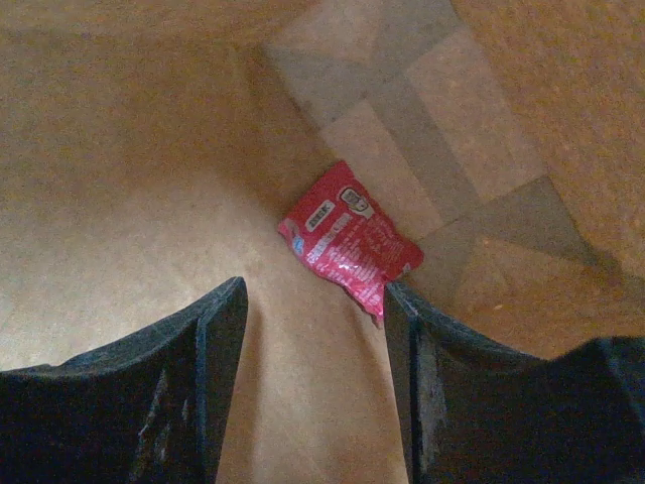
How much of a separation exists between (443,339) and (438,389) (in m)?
0.01

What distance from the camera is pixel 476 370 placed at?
0.200ft

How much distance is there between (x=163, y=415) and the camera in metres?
0.08

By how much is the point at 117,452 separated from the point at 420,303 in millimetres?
80

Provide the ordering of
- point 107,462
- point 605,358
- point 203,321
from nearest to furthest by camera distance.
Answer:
point 605,358 → point 107,462 → point 203,321

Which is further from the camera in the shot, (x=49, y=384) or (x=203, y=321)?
(x=203, y=321)

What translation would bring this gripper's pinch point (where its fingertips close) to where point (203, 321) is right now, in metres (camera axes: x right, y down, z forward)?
(-0.029, 0.004, -0.048)

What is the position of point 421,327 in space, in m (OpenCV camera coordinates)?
(0.022, 0.021, 0.095)

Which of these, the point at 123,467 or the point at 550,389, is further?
the point at 123,467

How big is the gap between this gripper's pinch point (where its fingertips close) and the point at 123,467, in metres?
0.09

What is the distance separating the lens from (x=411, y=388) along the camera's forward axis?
99 mm

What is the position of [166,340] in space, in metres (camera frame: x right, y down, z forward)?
(-0.035, 0.022, 0.085)

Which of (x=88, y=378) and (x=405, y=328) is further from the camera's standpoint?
(x=405, y=328)

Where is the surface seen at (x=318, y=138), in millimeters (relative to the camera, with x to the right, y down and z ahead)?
(-8, -74, 291)

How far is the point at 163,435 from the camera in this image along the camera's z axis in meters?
0.08

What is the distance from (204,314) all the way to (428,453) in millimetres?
64

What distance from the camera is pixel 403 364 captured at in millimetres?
110

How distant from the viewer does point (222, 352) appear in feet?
0.38

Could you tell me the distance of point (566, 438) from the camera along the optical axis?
4.0 cm

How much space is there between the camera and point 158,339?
8.7cm

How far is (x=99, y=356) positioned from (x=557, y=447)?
0.08 meters

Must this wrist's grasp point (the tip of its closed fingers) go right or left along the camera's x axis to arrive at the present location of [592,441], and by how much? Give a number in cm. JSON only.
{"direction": "right", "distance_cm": 2.8}

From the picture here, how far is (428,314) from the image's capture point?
0.342 ft

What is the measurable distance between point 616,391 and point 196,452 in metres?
0.09

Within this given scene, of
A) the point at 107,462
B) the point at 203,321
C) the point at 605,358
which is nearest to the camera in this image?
the point at 605,358
